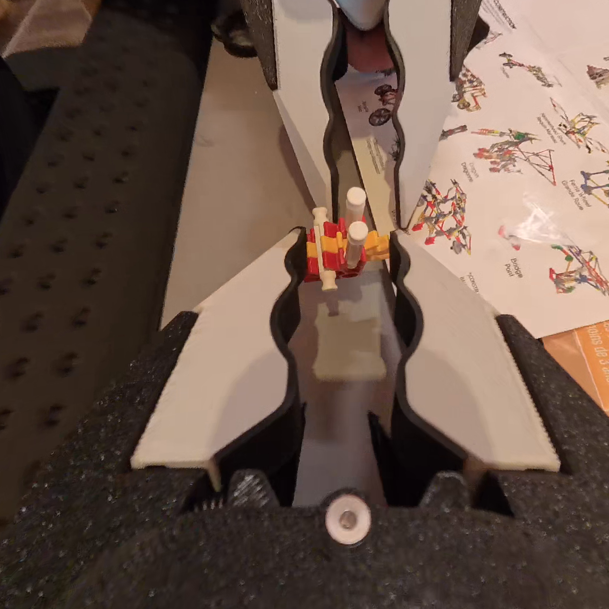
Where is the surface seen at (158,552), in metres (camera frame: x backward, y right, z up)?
(-0.053, -0.018, -0.031)

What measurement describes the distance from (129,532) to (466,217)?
17.3cm

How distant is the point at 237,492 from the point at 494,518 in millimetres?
37

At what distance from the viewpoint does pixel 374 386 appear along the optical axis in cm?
16.8

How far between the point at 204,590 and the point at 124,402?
39 mm

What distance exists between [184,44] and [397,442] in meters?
0.32

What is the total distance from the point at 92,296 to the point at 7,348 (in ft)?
0.14

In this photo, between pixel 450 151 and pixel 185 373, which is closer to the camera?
pixel 185 373

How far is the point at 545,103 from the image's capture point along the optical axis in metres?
0.19

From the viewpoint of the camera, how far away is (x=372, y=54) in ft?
0.63

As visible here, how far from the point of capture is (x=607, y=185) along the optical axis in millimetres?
161

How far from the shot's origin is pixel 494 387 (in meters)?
0.07

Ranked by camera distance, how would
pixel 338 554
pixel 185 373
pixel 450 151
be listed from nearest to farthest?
pixel 338 554, pixel 185 373, pixel 450 151

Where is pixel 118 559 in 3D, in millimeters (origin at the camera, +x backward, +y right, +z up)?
(-54, -22, -31)

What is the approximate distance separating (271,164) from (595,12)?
251 millimetres

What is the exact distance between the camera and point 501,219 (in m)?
0.17

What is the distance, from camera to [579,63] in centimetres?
20.8

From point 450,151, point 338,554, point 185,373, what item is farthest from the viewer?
point 450,151

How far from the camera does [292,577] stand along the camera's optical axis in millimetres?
49

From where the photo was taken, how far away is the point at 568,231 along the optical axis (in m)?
0.16

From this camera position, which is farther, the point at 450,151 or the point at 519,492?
the point at 450,151

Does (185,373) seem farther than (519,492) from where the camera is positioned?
Yes

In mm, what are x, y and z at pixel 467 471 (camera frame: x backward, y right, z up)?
(-63, 28, -28)
